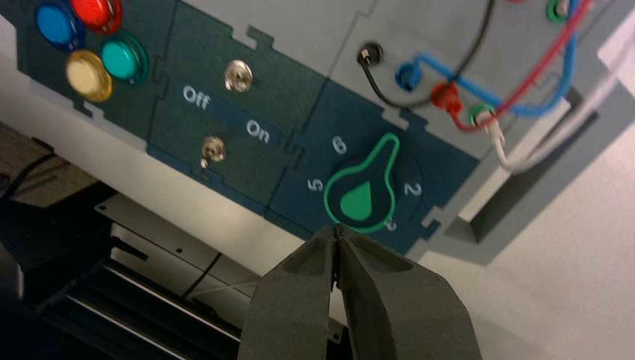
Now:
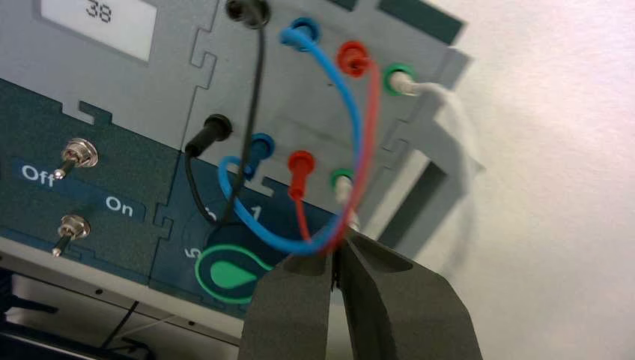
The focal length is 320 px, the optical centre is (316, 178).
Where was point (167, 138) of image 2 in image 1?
[318, 64]
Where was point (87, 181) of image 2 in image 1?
[235, 105]
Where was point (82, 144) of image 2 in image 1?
[242, 66]
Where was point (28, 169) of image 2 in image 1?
[188, 90]
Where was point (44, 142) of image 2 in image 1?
[208, 65]
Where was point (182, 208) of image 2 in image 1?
[315, 136]
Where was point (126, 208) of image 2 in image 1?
[263, 133]
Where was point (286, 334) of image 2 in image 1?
on the gripper
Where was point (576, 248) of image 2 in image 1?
out of view
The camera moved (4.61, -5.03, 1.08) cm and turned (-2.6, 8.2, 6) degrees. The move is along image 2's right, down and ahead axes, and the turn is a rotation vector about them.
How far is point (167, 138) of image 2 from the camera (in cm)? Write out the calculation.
Match in image 1: (318, 64)
Lens distortion: small
With the camera's turn undone = (318, 64) rotated by (2.6, -8.2, -6) degrees = (258, 49)
Disparity in x = 258 − 167 = 91 px
Pixels from centre = 258 − 316 = -58 px
Depth = (focal length × move right − pixels from centre × move ahead) / disparity = (320 × 4.61 − (-58) × 1.08) / 91 = (1475.2 − (-62.64)) / 91 = 1537.84 / 91 = 16.9 cm
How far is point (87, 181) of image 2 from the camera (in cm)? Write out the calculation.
Match in image 1: (235, 105)
Lens distortion: small
With the camera's turn undone = (235, 105) rotated by (2.6, -8.2, -6) degrees = (174, 97)
Disparity in x = 174 − 87 = 87 px
Pixels from centre = 174 − 316 = -142 px
Depth = (focal length × move right − pixels from centre × move ahead) / disparity = (320 × 4.61 − (-142) × 1.08) / 87 = (1475.2 − (-153.36)) / 87 = 1628.56 / 87 = 18.7 cm
